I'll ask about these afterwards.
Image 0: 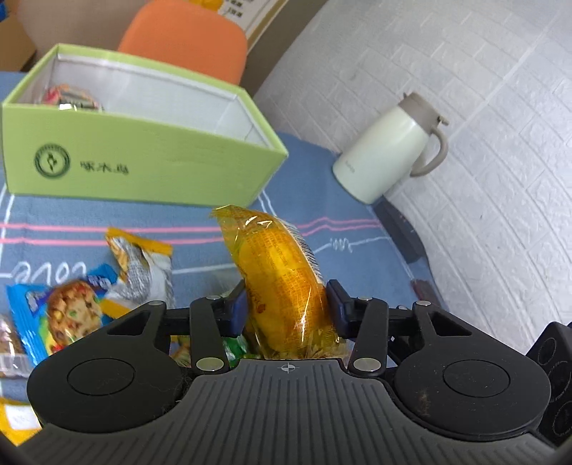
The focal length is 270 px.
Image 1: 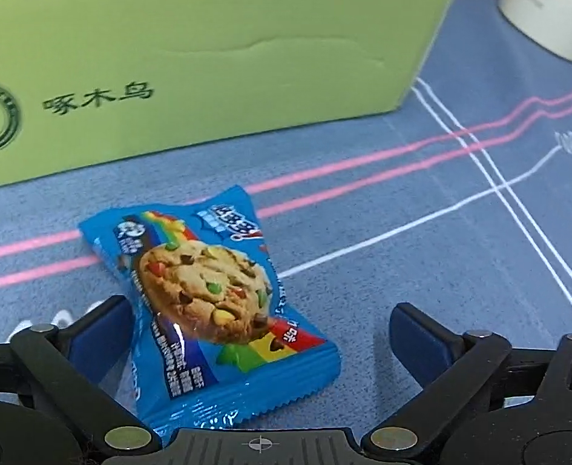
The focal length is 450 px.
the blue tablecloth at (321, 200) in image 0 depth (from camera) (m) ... 0.465
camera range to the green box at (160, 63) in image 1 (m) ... 0.169
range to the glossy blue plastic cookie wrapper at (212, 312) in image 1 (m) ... 0.139
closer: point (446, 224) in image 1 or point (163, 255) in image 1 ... point (163, 255) in image 1
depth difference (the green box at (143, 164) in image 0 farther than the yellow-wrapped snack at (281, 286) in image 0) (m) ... 0.083
